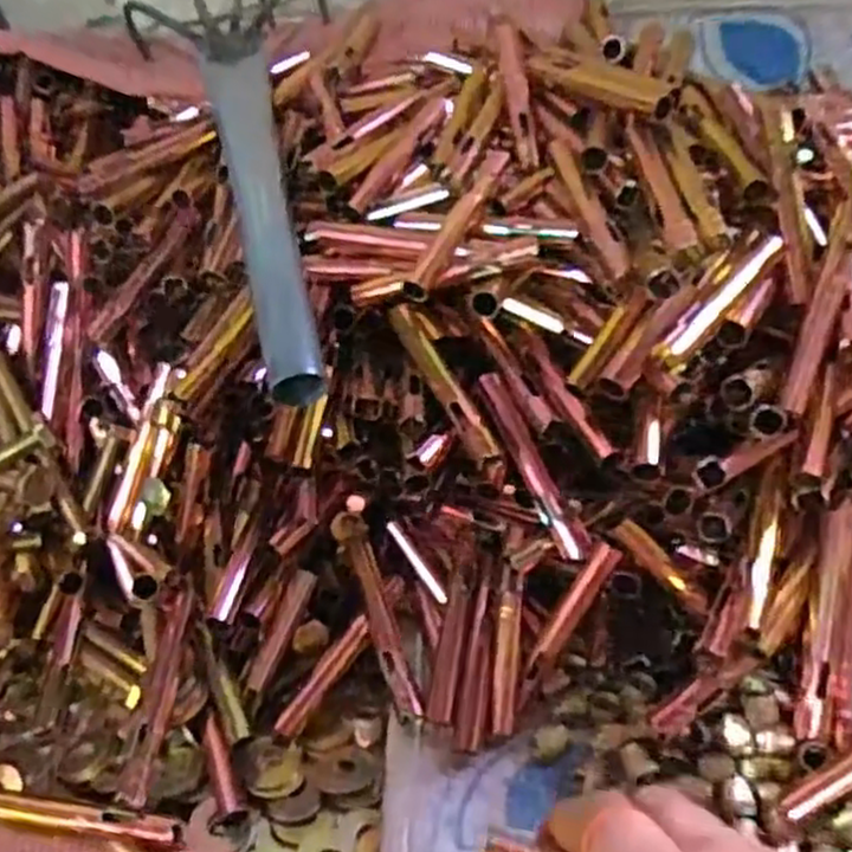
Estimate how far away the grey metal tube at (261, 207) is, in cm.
38.3
